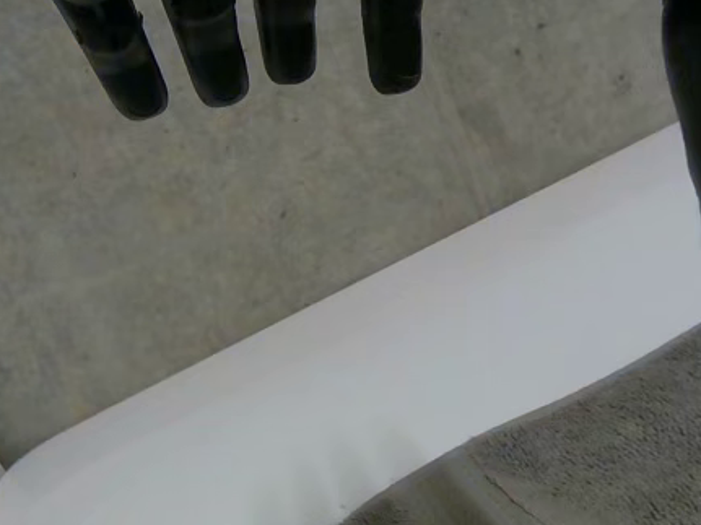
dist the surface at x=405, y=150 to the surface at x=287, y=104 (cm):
13
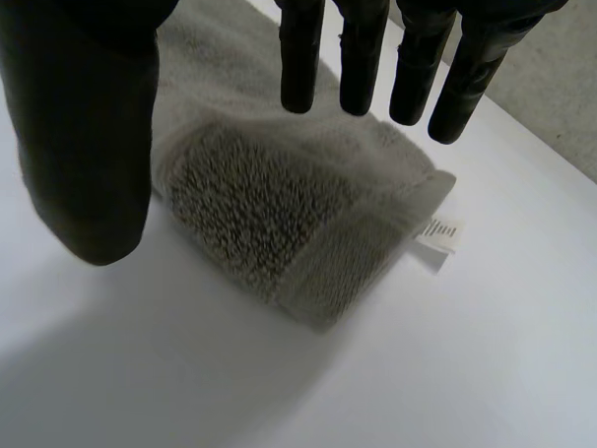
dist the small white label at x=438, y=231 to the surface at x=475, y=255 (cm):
4
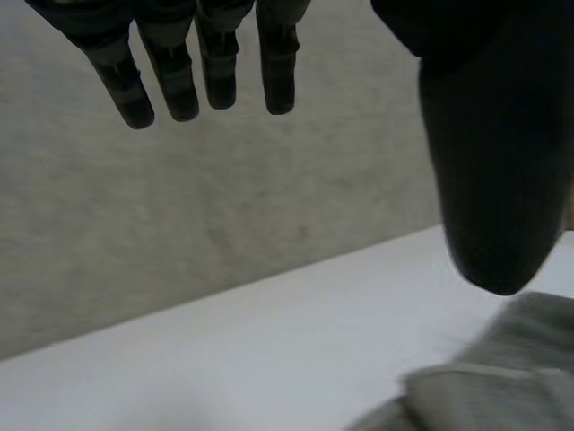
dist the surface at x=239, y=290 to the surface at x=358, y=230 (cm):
31
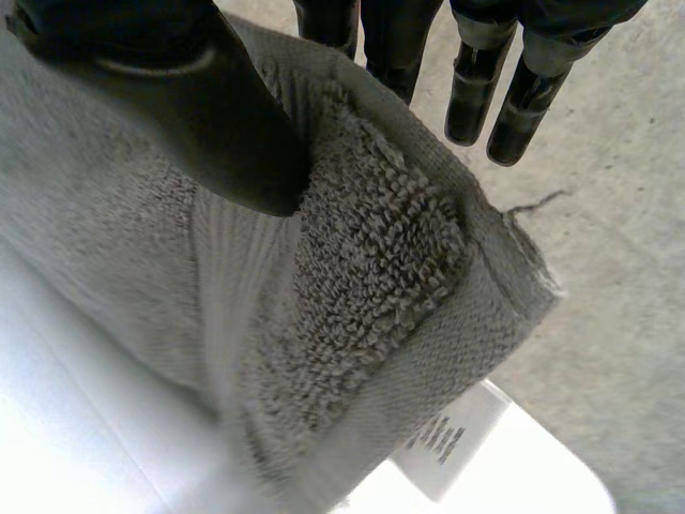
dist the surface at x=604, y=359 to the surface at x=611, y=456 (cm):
15
